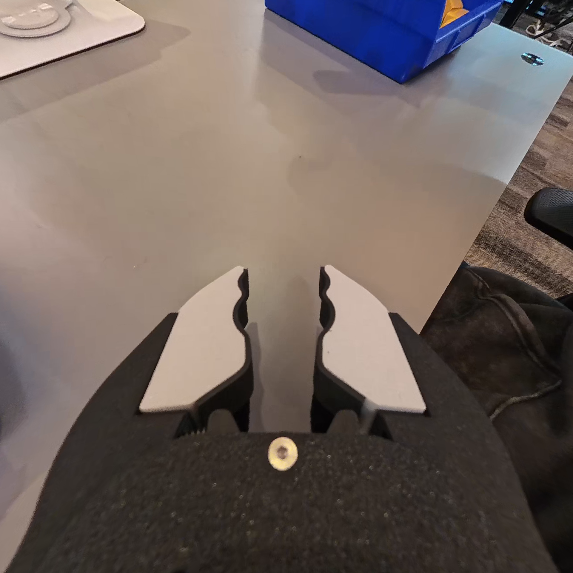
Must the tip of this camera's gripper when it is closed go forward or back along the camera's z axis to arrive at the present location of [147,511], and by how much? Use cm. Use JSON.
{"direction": "back", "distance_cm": 10.2}

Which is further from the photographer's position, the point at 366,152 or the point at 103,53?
the point at 103,53

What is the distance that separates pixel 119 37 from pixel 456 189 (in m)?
0.453

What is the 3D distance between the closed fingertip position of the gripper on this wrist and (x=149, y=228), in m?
0.132

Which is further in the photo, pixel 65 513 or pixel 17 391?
pixel 17 391

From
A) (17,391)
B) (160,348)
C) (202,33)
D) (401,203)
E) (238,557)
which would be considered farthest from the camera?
(202,33)

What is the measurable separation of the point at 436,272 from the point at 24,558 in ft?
0.807

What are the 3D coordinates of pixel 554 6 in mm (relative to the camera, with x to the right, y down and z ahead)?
(2417, -2522, 2165)

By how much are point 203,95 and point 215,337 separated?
31.7cm

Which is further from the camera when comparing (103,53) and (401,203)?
(103,53)

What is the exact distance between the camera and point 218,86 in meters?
0.288

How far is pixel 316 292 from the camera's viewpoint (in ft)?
0.622

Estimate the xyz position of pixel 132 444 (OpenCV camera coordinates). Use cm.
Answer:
(-3.5, 3.5, 5.4)

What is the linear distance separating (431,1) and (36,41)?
0.450 meters

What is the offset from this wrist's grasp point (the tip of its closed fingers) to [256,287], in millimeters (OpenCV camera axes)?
(-22, 11, 44)

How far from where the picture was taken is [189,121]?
25.8 cm

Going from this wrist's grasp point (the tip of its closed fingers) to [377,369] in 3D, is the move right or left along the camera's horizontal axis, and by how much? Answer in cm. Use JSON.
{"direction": "right", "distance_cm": 2.8}

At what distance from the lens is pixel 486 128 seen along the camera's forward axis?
11.74 inches

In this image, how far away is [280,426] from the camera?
0.150 meters

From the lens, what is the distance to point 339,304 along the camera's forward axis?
0.097m

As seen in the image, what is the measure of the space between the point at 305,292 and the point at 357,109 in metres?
0.253

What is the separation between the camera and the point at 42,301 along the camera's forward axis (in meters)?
0.169

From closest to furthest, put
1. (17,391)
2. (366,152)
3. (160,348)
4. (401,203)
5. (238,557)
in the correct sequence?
(238,557), (160,348), (17,391), (401,203), (366,152)

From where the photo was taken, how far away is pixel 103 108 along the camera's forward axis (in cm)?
25.5

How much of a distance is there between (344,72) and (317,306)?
33.7 centimetres

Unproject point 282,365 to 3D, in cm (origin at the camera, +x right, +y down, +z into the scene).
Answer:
(-0.3, 5.4, 16.5)

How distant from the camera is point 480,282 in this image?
316 mm
